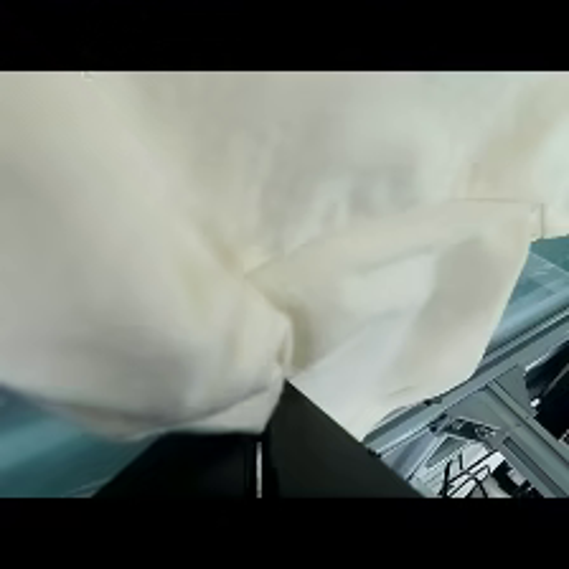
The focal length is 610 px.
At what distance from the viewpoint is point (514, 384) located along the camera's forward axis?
1.231ft

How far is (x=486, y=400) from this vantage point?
38.1 cm
